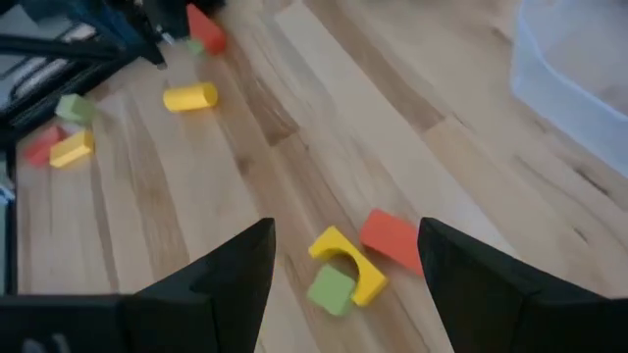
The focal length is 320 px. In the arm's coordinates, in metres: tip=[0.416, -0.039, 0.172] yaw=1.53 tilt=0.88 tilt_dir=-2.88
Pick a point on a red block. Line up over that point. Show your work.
Red block: pixel (393, 238)
Going straight down, the gripper lands at: (403, 294)
Gap right in the image ≈ 0.000 m
Gap up in the image ≈ 0.038 m
Image right, in the arm's axes = (cos(yaw), sin(yaw)) = (cos(1.53), sin(1.53)) = (0.041, 0.999)
Image up, in the arm's axes = (-sin(yaw), cos(yaw)) = (-0.999, 0.041)
Move = gap right * image right + gap up * image up = 0.000 * (0.041, 0.999) + 0.038 * (-0.999, 0.041) = (-0.038, 0.002) m
New position = tip + move = (0.416, -0.039) + (-0.038, 0.002) = (0.378, -0.037) m
Distance to move = sqrt((-0.038)^2 + 0.002^2) = 0.038 m
Lined up already (within 0.02 m)? 0.038 >= 0.02, so no
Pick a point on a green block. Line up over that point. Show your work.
Green block: pixel (330, 288)
Going straight down, the gripper lands at: (403, 294)
Gap right in the image ≈ -0.052 m
Gap up in the image ≈ 0.003 m
Image right, in the arm's axes = (cos(yaw), sin(yaw)) = (cos(1.53), sin(1.53)) = (0.041, 0.999)
Image up, in the arm's axes = (-sin(yaw), cos(yaw)) = (-0.999, 0.041)
Move = gap right * image right + gap up * image up = -0.052 * (0.041, 0.999) + 0.003 * (-0.999, 0.041) = (-0.005, -0.052) m
New position = tip + move = (0.416, -0.039) + (-0.005, -0.052) = (0.411, -0.091) m
Distance to move = sqrt((-0.005)^2 + (-0.052)^2) = 0.052 m
Lined up already (within 0.02 m)? 0.052 >= 0.02, so no
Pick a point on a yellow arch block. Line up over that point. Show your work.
Yellow arch block: pixel (365, 274)
Going straight down, the gripper lands at: (403, 294)
Gap right in the image ≈ -0.025 m
Gap up in the image ≈ 0.013 m
Image right, in the arm's axes = (cos(yaw), sin(yaw)) = (cos(1.53), sin(1.53)) = (0.041, 0.999)
Image up, in the arm's axes = (-sin(yaw), cos(yaw)) = (-0.999, 0.041)
Move = gap right * image right + gap up * image up = -0.025 * (0.041, 0.999) + 0.013 * (-0.999, 0.041) = (-0.014, -0.024) m
New position = tip + move = (0.416, -0.039) + (-0.014, -0.024) = (0.402, -0.063) m
Distance to move = sqrt((-0.014)^2 + (-0.024)^2) = 0.028 m
Lined up already (within 0.02 m)? 0.028 >= 0.02, so no
